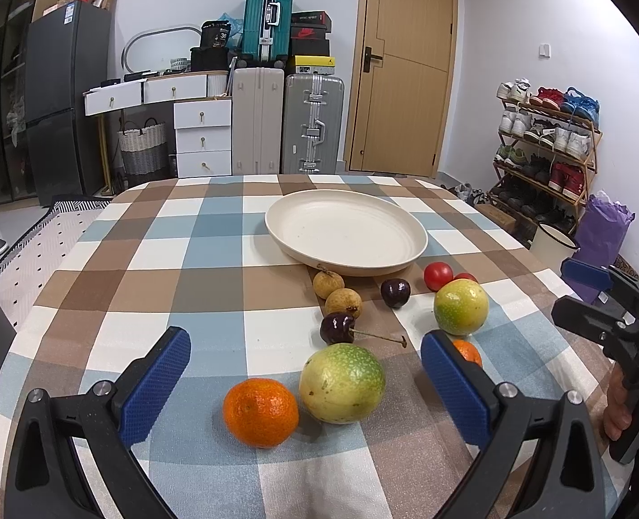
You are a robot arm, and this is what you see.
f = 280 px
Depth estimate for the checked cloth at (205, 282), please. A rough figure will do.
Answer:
Around 0.29 m
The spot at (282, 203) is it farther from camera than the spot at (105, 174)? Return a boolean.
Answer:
False
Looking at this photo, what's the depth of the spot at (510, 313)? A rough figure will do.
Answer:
Around 0.30 m
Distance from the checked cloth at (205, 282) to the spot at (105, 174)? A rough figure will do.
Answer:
Around 2.18 m
